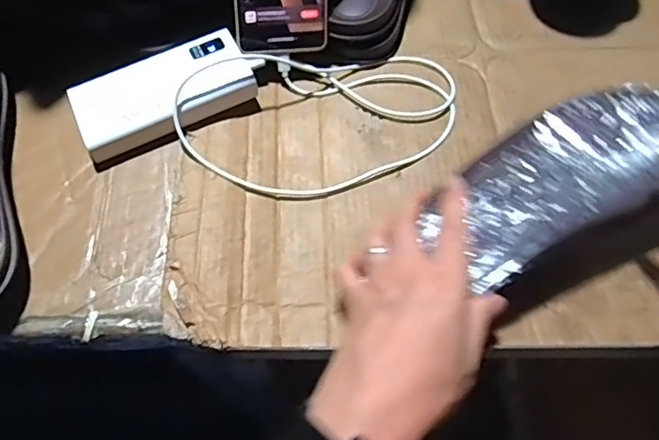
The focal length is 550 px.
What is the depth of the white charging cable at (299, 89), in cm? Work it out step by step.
Endpoints: (171, 119), (455, 126)
True span: about 23.8 cm
Span in pixels = sqrt((455 - 171)^2 + (126 - 119)^2) = 284 px
Distance from the camera = focal length * true span / span in pixels = 550 * 23.8 / 284 = 46.1 cm
